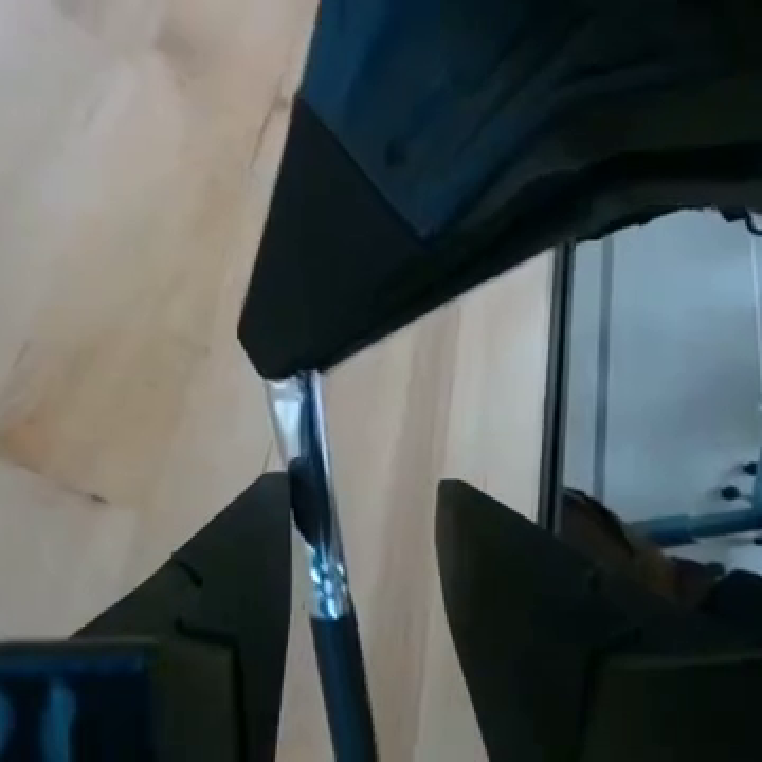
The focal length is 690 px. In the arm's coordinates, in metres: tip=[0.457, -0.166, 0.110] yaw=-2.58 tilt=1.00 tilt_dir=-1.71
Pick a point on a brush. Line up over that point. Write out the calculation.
Brush: at (337, 638)
Where the gripper would land: (101, 552)
Error right in the image ~ -0.002 m
Error up in the image ~ -0.020 m
Image right, in the arm's axes = (cos(yaw), sin(yaw)) = (cos(-2.58), sin(-2.58)) = (-0.846, -0.533)
Image up, in the arm's axes = (-sin(yaw), cos(yaw)) = (0.533, -0.846)
Move = error right * image right + error up * image up = -0.002 * (-0.846, -0.533) + (-0.020) * (0.533, -0.846) = (-0.009, 0.018) m
Target = tip + move = (0.457, -0.166) + (-0.009, 0.018) = (0.448, -0.148) m
Length of the move = sqrt((-0.009)**2 + 0.018**2) = 0.02012 m
Lined up before moving (within 0.02 m)? 0.02012 >= 0.02, so no
